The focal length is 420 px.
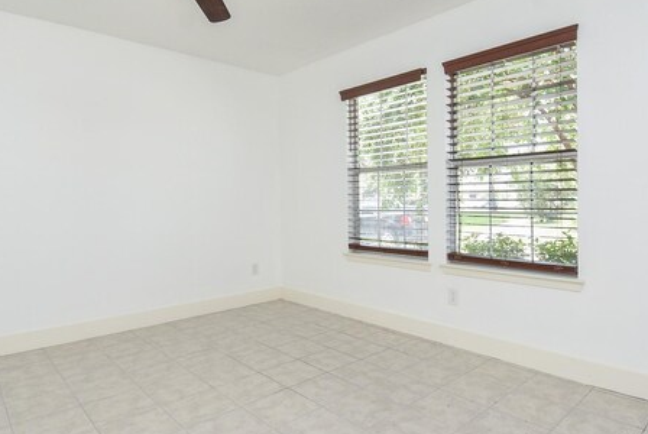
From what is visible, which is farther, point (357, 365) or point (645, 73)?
point (357, 365)

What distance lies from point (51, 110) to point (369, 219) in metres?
2.86

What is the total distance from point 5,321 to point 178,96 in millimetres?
2372

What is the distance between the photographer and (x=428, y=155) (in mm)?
3395

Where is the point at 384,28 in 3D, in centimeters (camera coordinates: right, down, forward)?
(52, -162, 354)

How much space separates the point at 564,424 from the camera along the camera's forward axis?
2141mm

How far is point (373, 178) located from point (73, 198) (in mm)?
2609

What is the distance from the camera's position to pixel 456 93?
3.21 m

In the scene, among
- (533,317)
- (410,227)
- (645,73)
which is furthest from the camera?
(410,227)

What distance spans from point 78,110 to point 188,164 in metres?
1.04

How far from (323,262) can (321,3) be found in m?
2.50

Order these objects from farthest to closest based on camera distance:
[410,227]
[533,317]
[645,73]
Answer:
[410,227] > [533,317] > [645,73]

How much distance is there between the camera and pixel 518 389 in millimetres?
2528

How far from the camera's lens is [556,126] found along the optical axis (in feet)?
8.76

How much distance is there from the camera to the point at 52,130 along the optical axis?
352 cm

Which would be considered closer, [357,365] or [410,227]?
[357,365]

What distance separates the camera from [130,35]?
146 inches

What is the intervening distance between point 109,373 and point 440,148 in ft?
9.37

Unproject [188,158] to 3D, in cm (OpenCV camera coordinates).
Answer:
(-135, -59, 428)

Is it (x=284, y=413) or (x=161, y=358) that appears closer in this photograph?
(x=284, y=413)

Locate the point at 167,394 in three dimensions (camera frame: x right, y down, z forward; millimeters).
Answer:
(-925, 1043, 2607)

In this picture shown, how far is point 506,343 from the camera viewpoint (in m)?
2.95

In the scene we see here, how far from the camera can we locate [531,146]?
2.77 m
